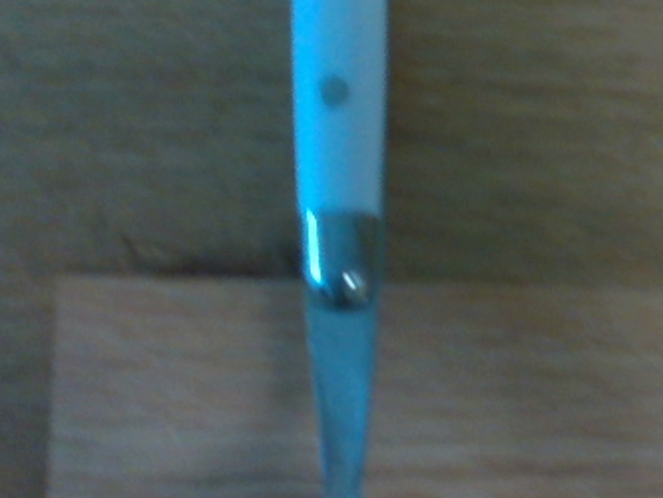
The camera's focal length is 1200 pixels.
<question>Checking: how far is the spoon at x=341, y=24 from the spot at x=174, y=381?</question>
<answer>Around 6.7 centimeters</answer>
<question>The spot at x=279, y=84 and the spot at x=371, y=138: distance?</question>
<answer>Around 2.8 centimeters</answer>
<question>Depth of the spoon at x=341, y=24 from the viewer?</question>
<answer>Around 19.4 centimeters</answer>
